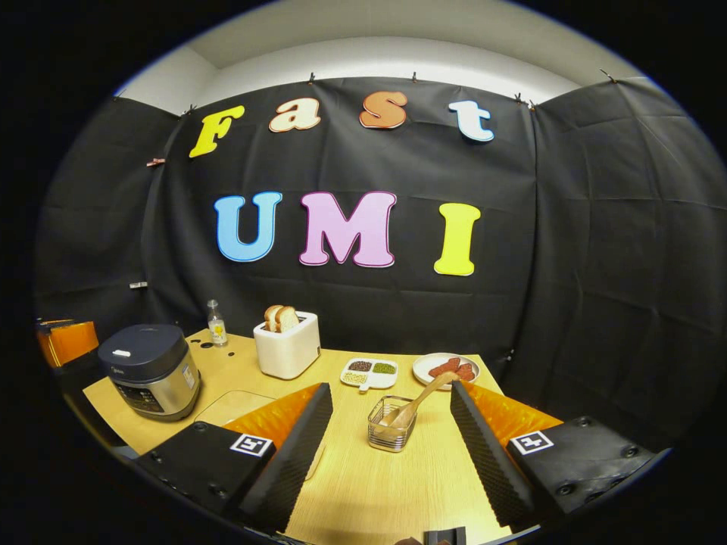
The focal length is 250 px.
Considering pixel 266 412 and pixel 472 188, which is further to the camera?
pixel 472 188

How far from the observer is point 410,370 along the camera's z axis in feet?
2.14

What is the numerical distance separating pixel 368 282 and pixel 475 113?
967 mm

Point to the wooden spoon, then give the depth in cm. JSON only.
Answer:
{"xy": [418, 399], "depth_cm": 36.2}

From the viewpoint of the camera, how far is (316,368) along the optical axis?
0.68 m

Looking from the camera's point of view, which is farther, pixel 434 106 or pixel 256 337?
pixel 434 106

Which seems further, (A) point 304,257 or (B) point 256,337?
(A) point 304,257

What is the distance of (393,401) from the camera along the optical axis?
401 millimetres

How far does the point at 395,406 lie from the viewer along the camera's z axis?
39.2 cm

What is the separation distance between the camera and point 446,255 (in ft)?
2.79

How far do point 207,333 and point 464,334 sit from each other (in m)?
1.10

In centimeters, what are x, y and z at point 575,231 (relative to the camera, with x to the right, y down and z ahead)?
(76.6, -18.3, 61.6)

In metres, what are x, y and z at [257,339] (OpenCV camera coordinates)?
(-0.295, 0.202, 0.592)

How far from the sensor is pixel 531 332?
31.37 inches

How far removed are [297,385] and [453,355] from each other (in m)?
0.48

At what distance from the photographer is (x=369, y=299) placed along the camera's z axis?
0.88 meters

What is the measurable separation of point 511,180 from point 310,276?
3.041 feet

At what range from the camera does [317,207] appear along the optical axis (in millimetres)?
856

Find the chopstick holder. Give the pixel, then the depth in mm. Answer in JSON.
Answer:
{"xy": [390, 433], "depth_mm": 316}
